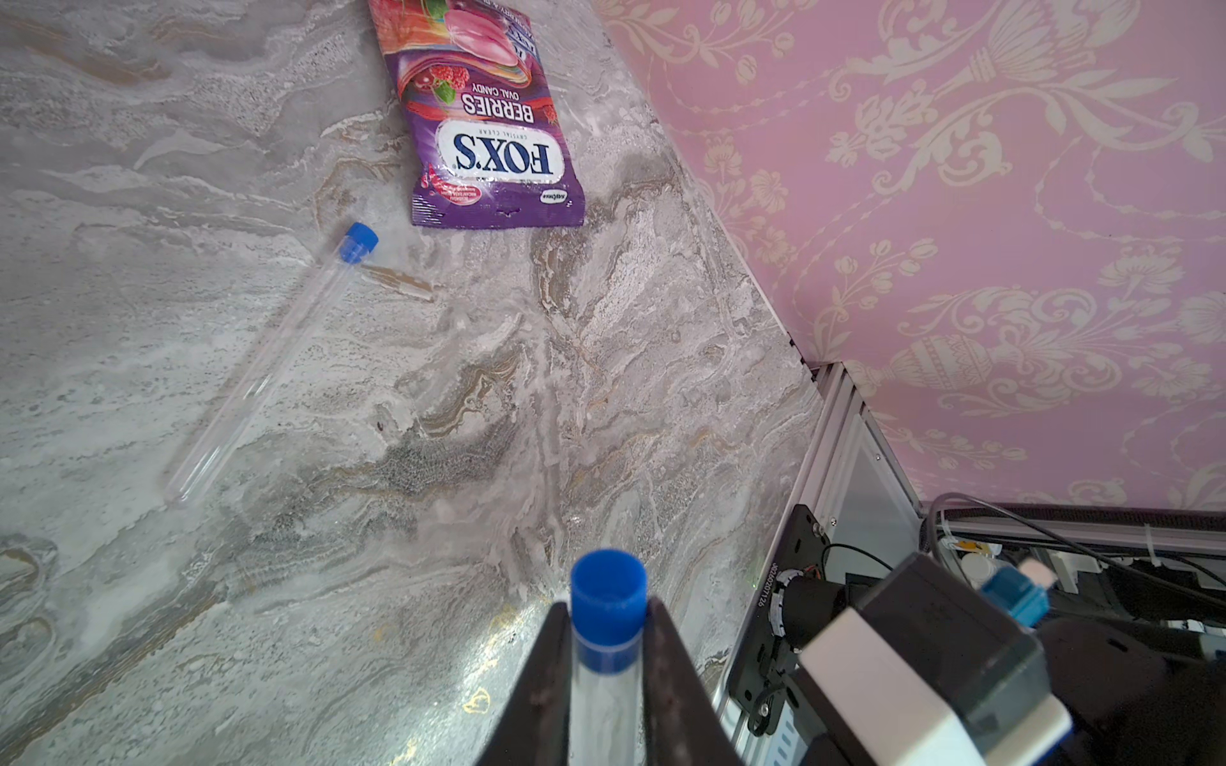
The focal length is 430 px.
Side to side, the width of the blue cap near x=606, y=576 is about 0.015 m.
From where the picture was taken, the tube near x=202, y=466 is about 0.207 m away.
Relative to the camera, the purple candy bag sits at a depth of 0.279 m.
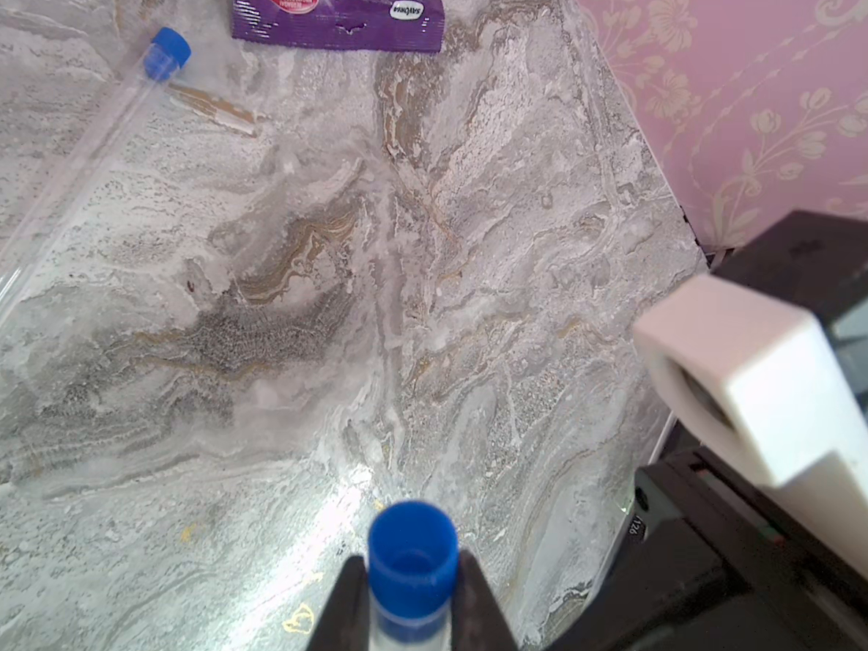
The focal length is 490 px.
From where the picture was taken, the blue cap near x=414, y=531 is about 0.086 m away.
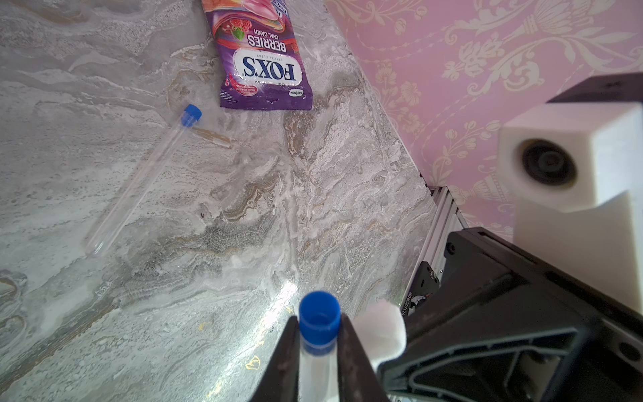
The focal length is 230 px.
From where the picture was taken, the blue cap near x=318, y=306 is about 0.087 m away.
